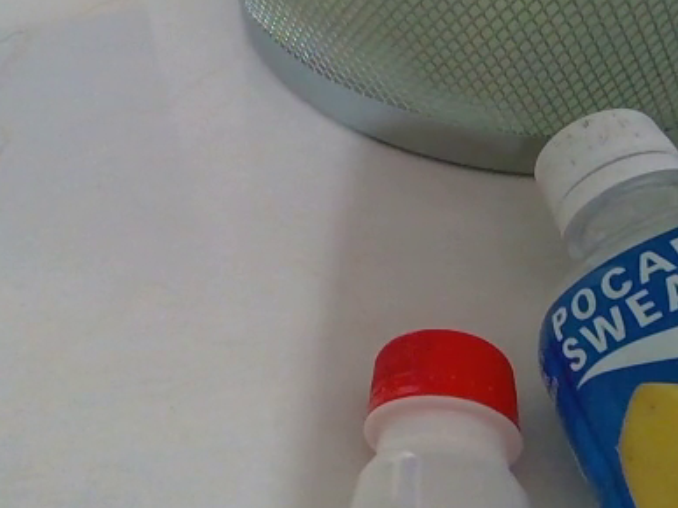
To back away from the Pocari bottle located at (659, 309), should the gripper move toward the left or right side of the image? Left.
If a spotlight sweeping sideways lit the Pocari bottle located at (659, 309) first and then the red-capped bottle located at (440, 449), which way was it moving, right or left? Left.
